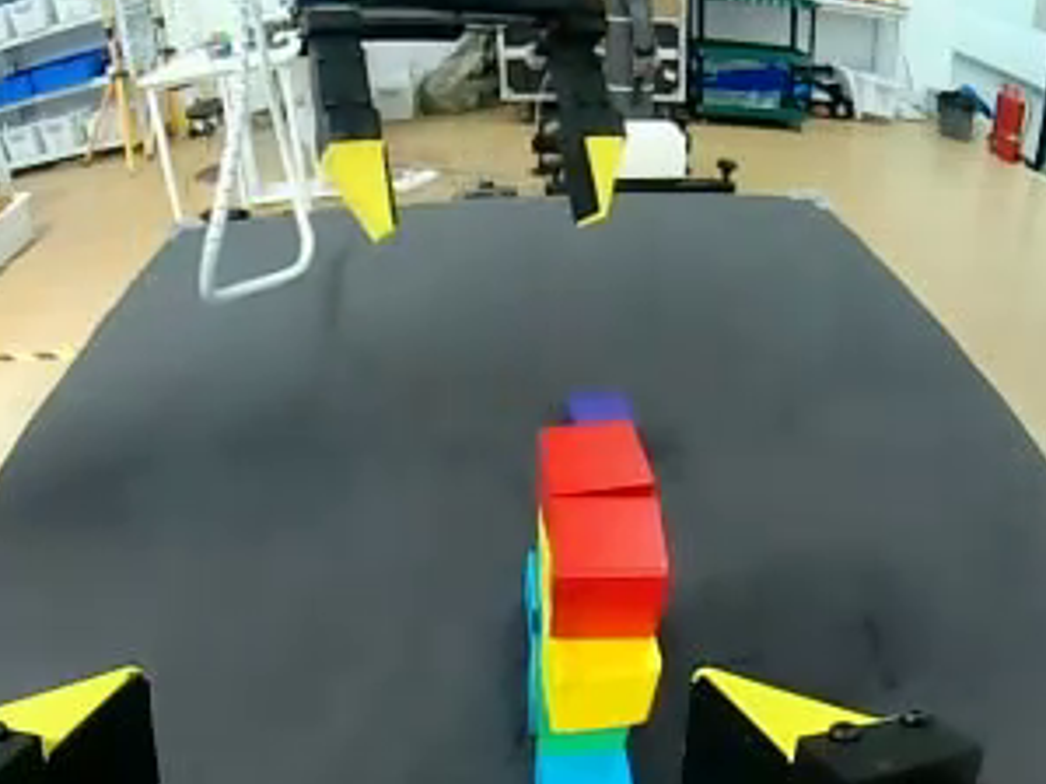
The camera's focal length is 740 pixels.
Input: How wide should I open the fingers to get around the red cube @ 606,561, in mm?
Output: Something like 32 mm.
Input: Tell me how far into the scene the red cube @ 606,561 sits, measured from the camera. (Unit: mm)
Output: That's 190 mm.
